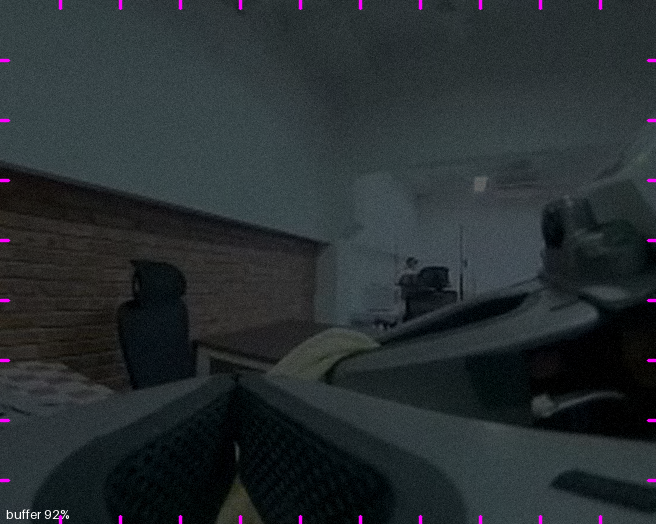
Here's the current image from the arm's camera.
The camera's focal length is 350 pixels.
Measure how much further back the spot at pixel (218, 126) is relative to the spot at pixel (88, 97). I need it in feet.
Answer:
About 2.4 ft.
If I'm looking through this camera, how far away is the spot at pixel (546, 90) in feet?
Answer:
Maybe 8.8 ft.
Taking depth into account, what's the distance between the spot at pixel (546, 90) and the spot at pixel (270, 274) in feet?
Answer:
Straight line: 8.8 ft.
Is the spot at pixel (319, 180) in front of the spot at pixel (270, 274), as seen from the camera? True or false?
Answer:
False
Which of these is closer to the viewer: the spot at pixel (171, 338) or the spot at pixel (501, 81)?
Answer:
The spot at pixel (171, 338) sits closer.
